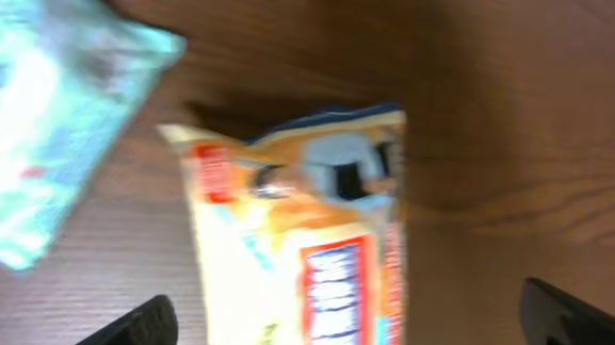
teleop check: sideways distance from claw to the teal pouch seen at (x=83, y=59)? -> 12.1 centimetres to the left or so.
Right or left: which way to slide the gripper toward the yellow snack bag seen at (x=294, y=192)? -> Easy: left.
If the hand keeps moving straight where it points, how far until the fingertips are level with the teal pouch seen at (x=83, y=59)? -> 10.1 centimetres in the pointing direction.
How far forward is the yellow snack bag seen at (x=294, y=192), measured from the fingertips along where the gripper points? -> 7.0 centimetres along the approach axis.
